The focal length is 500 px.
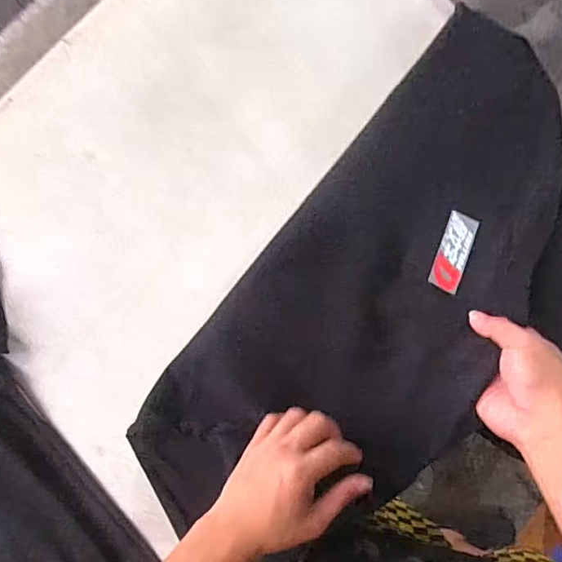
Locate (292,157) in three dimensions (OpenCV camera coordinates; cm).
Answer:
(1.0, -12.7, 56.3)

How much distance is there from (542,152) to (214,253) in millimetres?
332

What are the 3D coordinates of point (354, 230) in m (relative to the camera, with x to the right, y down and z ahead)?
(0.071, -0.045, 0.510)

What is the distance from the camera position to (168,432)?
51.6 cm

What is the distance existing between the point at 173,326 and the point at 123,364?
7.1cm

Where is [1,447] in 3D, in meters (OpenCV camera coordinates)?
(-0.320, 0.190, 0.527)

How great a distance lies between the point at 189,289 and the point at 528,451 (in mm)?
354

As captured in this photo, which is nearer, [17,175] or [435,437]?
[435,437]

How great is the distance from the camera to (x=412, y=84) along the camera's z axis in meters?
0.524

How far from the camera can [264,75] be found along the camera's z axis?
1.906 ft

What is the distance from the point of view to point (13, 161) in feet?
1.898

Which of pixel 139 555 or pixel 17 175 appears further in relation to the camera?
pixel 17 175

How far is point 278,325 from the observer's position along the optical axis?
50.9 centimetres

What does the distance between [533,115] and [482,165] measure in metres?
0.061

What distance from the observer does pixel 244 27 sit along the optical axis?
1.939 ft

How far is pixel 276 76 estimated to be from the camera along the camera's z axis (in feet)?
1.905

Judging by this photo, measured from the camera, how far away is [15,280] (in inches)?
21.82

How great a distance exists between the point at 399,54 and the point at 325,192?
0.531ft

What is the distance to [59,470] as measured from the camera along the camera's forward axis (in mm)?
520

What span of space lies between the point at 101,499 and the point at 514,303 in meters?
0.477
